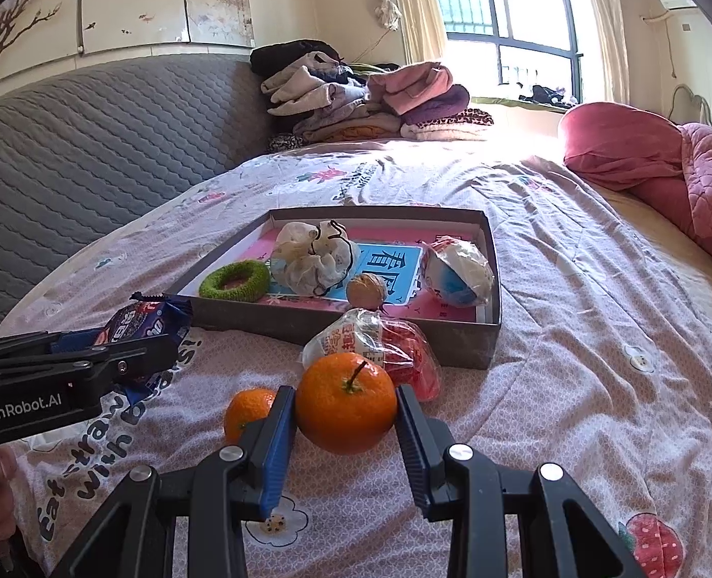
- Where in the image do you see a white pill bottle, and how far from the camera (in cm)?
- no white pill bottle visible
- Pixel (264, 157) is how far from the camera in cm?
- around 101.7 centimetres
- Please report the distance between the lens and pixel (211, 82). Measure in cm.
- around 96.3 centimetres
